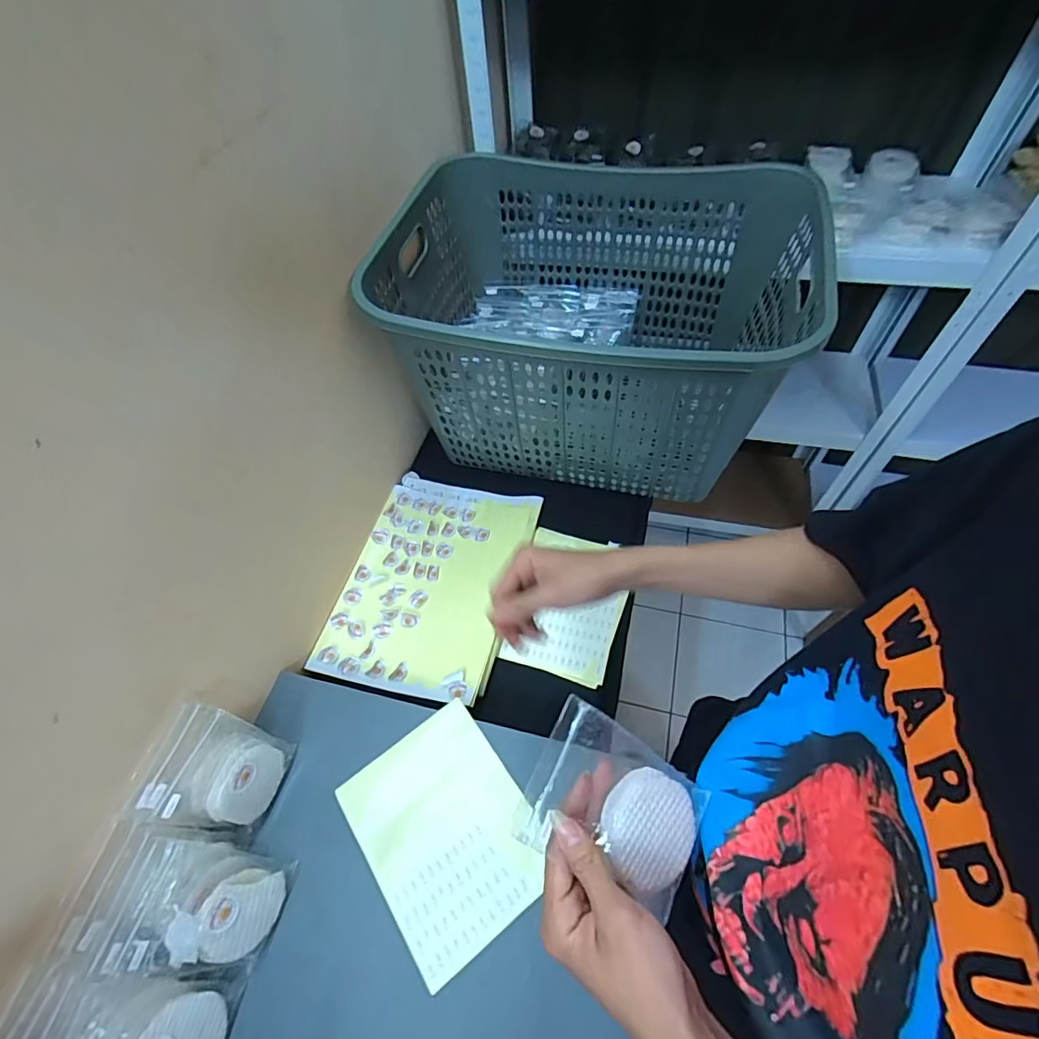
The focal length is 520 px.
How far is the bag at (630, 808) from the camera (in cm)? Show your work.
Edges: (536, 763), (693, 853)
True size ≈ 13.0 cm
Apparent size = √((693 − 536)² + (853 − 763)²) = 181 px
Distance = focal length × true size / apparent size = 520 × 13.0 / 181 = 37.3 cm
